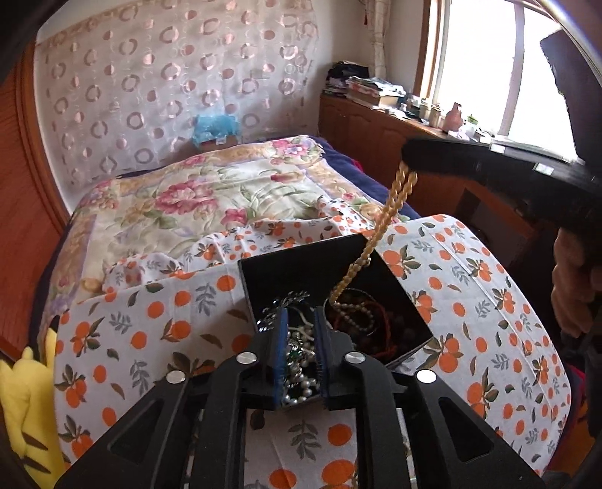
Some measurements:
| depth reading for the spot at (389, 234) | 318 millimeters |
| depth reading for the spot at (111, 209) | 777 millimeters |
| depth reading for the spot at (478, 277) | 275 millimeters |
